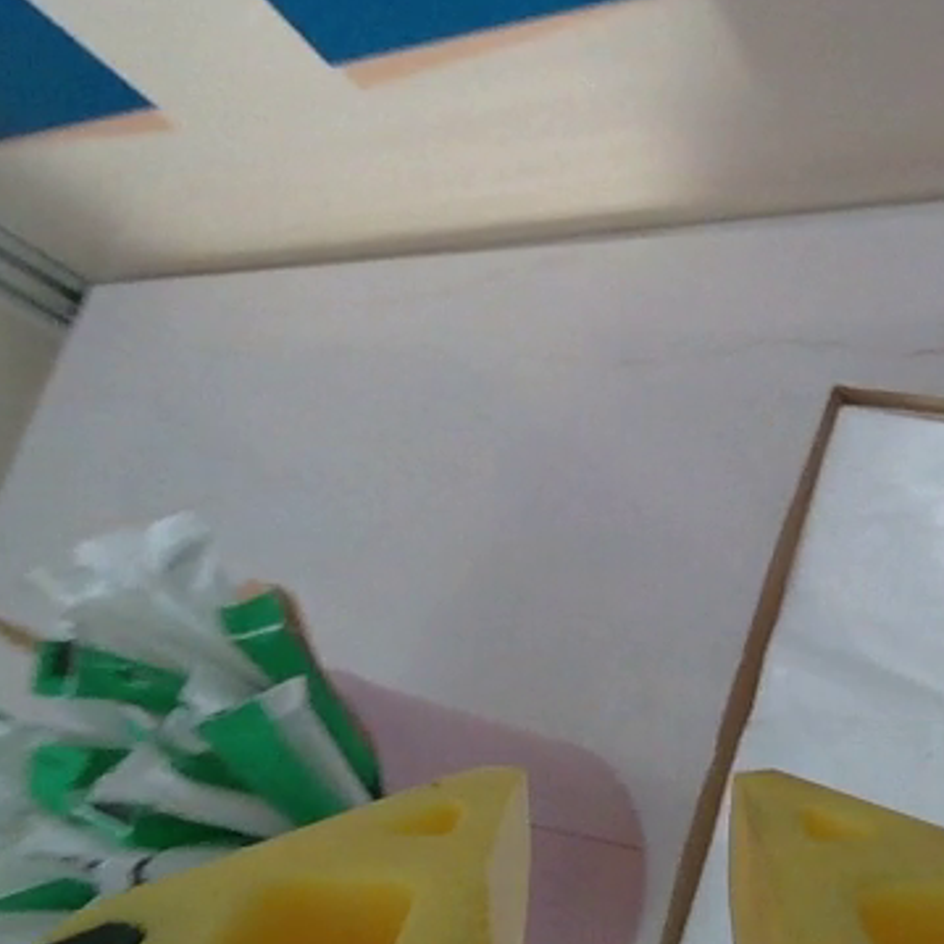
Which lateral direction should the end effector move to get clear of the pink cup @ [569, 869]? Answer in JSON.
Answer:
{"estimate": "right"}
If we drive the gripper forward 30 cm, do the fingertips stop short of the point where they'd be even with the pink cup @ [569, 869]? Answer in JSON.
Answer:
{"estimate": false}
Quick one: down or up in the image to get the gripper clear of the pink cup @ [569, 869]? Answer in JSON.
Answer:
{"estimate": "up"}
